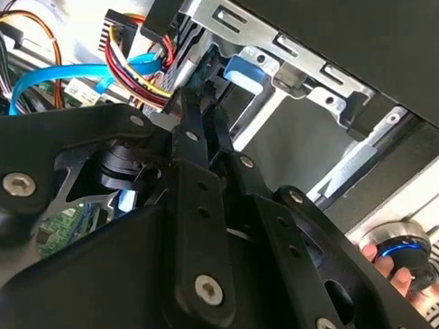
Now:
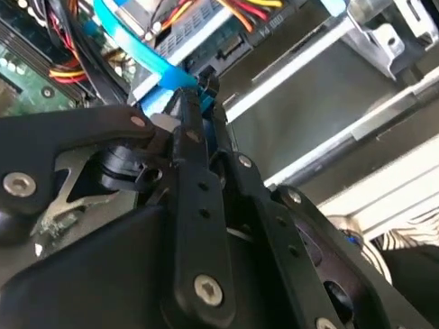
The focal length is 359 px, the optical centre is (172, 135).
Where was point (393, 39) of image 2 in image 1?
[330, 98]
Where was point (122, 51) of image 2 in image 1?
hidden
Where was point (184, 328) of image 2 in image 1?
on the gripper
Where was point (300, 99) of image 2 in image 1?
[290, 139]
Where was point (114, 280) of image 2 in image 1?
on the gripper
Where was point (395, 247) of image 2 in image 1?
out of view
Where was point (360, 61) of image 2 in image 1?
hidden
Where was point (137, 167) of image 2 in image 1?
moved
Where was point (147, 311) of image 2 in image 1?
on the gripper
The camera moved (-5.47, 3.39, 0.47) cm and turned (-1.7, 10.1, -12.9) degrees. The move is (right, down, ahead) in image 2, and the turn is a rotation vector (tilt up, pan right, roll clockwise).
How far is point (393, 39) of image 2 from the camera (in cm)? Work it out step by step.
In image 1: (330, 98)
Lens distortion: small
Corrected for the turn = (330, 98) rotated by (1.7, -10.1, 12.9) degrees = (265, 117)
Disparity in x = 265 − 393 = -128 px
Pixels from centre = 265 − 172 = 93 px
Depth = (focal length × move right − pixels from centre × move ahead) ÷ disparity = (359 × (-5.47) − 93 × 0.47) ÷ (-128) = (-1963.73 − 43.71) ÷ (-128) = -2007.44 ÷ (-128) = 15.7 cm
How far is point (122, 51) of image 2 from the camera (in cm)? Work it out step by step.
In image 1: hidden, so can't triangulate
Estimated depth ≈ 25.5 cm
